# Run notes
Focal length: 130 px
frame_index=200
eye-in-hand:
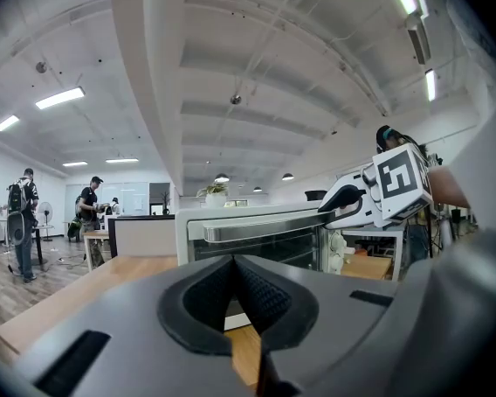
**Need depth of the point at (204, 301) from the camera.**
0.2 ft

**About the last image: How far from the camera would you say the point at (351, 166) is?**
15.4 ft

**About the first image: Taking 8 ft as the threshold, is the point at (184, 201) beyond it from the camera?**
Yes

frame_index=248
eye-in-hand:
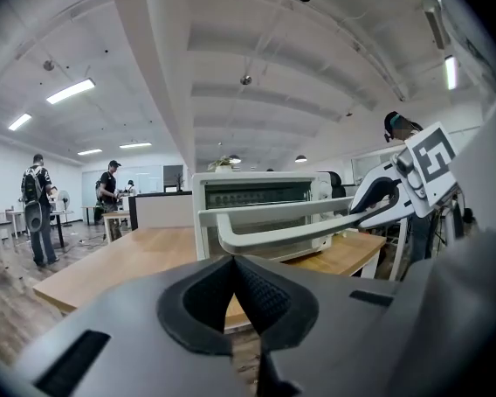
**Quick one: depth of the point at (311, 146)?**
18.1 ft

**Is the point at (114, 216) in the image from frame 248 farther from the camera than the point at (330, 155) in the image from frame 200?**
No

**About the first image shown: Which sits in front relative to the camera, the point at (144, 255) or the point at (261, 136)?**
The point at (144, 255)

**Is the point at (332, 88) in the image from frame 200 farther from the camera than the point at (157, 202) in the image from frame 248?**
Yes

